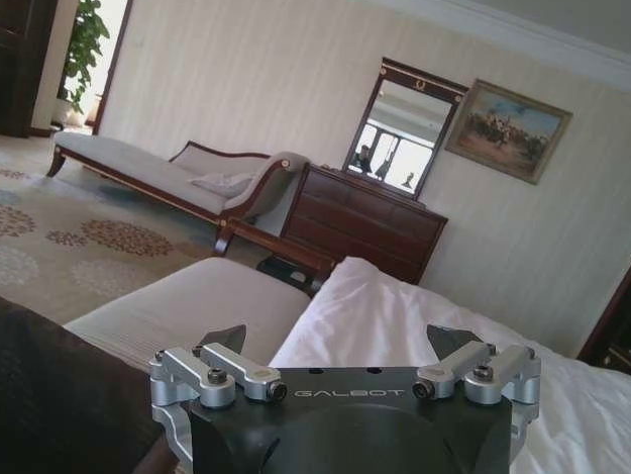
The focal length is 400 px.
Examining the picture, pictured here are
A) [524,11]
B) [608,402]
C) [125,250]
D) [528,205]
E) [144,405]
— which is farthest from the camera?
[528,205]

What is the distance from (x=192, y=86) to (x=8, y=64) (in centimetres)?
165.9

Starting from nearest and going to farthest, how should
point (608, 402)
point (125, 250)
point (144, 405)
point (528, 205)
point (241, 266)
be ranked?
point (144, 405) → point (608, 402) → point (241, 266) → point (125, 250) → point (528, 205)

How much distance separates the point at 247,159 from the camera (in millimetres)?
3477

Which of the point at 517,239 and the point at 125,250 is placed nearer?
the point at 125,250

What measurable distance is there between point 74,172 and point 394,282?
10.423 feet

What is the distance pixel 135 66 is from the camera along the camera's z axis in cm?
360.1

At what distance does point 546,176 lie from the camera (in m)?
3.228

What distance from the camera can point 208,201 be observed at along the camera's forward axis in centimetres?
293.8

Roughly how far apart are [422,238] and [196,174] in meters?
1.998

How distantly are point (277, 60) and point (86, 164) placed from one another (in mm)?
1774

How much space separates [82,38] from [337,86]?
10.187 feet

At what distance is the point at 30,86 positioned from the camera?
376.9cm

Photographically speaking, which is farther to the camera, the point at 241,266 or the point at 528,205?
the point at 528,205

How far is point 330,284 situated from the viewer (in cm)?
120.5

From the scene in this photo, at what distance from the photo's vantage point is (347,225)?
3.053 metres

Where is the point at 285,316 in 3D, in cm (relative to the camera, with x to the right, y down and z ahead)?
(-10.2, 26.6, 132.6)

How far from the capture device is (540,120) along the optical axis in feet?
10.395

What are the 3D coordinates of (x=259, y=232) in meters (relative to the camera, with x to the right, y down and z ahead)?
(-0.233, -0.016, 1.672)

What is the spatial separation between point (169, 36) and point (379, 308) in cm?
342.1

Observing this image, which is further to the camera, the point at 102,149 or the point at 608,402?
the point at 102,149

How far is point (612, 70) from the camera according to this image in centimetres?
304.2

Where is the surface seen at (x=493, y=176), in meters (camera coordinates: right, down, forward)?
(1.469, -0.501, 3.295)
